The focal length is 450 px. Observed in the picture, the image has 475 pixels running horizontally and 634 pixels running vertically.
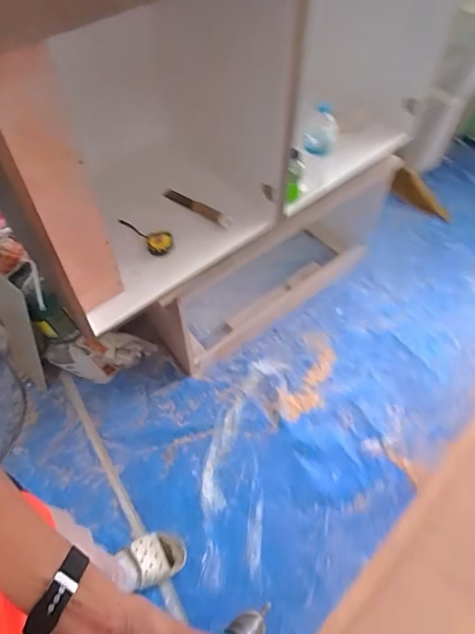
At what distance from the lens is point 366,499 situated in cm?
140.8

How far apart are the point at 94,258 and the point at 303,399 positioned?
0.900 meters

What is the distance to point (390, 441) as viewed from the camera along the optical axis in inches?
58.19

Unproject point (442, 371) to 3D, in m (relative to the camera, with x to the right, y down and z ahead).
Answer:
(0.672, 0.158, 1.599)

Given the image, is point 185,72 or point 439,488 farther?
point 185,72

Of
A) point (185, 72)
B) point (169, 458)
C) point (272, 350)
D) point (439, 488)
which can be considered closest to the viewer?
point (439, 488)

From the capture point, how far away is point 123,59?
109.4cm

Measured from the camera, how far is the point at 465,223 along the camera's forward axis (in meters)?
1.985

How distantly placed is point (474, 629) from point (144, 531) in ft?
2.726

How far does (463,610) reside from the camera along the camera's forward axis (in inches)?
31.69

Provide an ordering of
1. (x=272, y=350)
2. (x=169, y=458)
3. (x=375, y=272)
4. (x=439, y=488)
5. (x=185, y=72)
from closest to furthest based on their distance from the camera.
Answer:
1. (x=439, y=488)
2. (x=185, y=72)
3. (x=169, y=458)
4. (x=272, y=350)
5. (x=375, y=272)

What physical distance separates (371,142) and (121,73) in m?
0.861

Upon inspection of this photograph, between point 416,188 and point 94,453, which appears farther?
point 416,188

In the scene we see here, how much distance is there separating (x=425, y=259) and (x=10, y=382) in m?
1.665

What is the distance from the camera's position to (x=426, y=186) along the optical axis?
202.5cm

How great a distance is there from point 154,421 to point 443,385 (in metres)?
0.941

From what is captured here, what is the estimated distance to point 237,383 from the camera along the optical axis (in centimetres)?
158.5

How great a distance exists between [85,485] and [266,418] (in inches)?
23.22

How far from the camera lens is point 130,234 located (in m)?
1.235

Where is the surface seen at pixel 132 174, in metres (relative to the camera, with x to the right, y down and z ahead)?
(-0.323, -0.445, 1.313)

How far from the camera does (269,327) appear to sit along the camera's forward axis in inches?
66.95

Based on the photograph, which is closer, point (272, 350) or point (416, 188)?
point (272, 350)

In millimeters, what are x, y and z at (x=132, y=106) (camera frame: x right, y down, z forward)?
(-303, -611, 1200)
